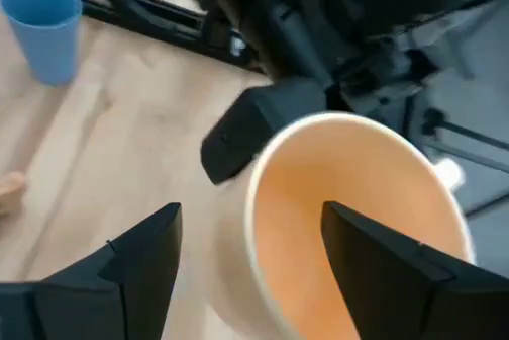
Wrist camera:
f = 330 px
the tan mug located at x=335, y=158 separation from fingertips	5.2 cm
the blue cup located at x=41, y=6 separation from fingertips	40.4 cm
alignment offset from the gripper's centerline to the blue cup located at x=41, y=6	left by 22.2 cm; up by 9.0 cm
